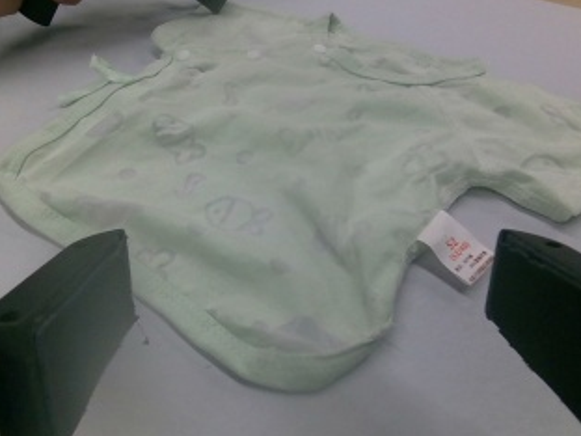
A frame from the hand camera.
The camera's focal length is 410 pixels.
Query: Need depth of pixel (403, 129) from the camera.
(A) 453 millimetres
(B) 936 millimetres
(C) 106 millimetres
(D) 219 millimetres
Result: D
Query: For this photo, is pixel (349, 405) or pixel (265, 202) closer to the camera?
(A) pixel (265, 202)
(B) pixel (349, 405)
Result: B
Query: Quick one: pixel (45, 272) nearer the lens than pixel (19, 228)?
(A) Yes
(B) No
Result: A
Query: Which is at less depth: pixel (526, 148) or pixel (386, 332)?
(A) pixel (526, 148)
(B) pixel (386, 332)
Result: B
